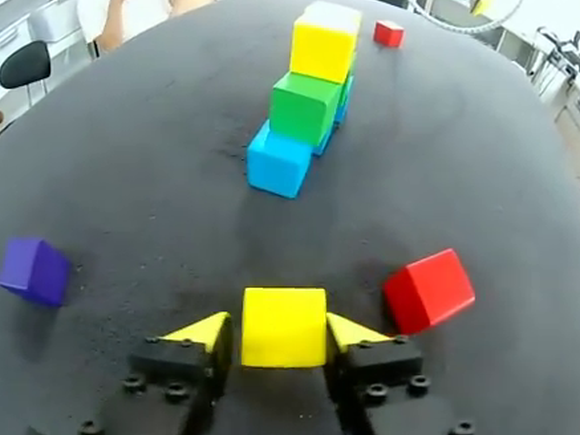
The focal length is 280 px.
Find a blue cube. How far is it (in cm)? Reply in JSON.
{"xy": [279, 159], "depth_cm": 14.5}
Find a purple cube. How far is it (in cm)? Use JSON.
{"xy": [43, 272], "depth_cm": 10.6}
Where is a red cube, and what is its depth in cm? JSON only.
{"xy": [429, 291], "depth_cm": 10.7}
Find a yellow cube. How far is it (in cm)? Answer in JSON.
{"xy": [284, 321], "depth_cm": 9.8}
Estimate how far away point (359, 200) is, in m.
0.169
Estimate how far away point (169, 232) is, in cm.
15.1
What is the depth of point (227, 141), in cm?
19.4
